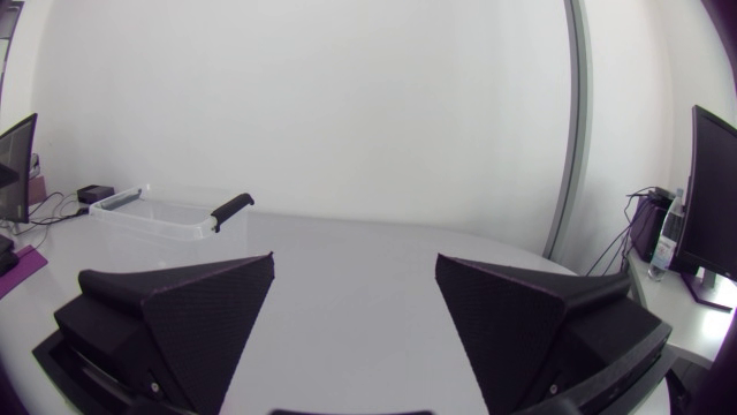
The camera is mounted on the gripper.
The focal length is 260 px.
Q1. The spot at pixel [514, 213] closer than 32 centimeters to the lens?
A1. no

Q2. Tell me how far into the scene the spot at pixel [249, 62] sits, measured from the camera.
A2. Somewhere near 69.5 centimeters.

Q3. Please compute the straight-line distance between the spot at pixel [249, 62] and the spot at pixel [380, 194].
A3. Around 58.7 centimeters, point to point.

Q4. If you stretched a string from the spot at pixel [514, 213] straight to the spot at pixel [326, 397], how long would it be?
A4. Around 82.5 centimeters, point to point.

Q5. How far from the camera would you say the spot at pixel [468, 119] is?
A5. It's about 72.5 centimeters away.

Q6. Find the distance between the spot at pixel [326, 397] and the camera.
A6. Maybe 23.9 centimeters.

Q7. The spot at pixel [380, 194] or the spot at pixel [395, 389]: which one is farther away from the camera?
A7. The farther one is the spot at pixel [380, 194].

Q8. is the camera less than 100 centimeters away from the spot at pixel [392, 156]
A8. yes

